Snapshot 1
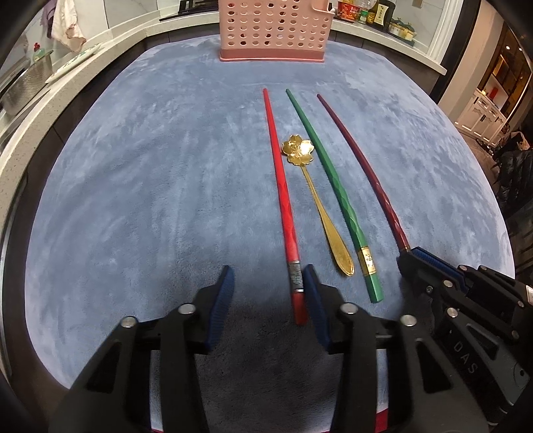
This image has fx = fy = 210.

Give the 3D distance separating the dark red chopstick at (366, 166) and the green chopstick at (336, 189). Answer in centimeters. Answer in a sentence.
The dark red chopstick at (366, 166) and the green chopstick at (336, 189) are 4.7 centimeters apart.
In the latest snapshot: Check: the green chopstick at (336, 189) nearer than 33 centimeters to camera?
yep
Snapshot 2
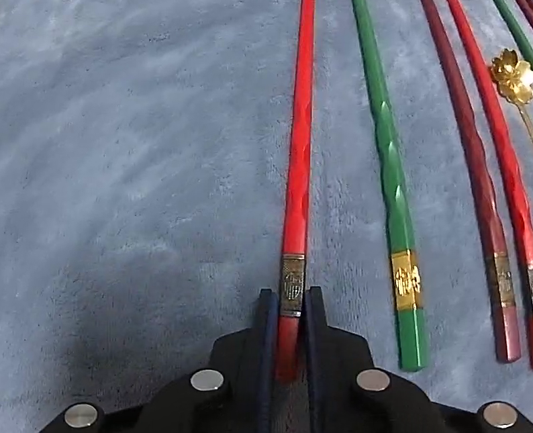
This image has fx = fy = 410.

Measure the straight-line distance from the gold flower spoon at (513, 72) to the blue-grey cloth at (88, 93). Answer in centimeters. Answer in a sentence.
The distance separating the gold flower spoon at (513, 72) and the blue-grey cloth at (88, 93) is roughly 19.0 centimeters.
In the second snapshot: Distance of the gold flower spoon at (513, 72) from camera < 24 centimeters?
yep
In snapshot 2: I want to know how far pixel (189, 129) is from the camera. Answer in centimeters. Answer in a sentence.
Relative to the camera, pixel (189, 129) sits at a depth of 15.0 centimeters.
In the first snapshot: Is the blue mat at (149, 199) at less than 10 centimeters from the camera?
nope
